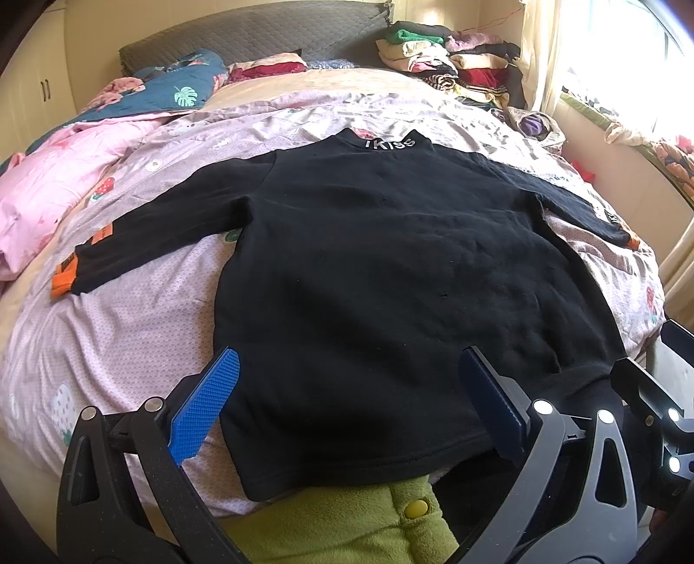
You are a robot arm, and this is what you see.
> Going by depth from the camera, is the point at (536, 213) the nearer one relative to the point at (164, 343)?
no
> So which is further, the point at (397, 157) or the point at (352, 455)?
That would be the point at (397, 157).
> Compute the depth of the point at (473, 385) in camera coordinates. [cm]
Roughly 9.3 cm.
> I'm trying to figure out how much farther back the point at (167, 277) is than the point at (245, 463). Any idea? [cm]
Close to 9.1 cm.
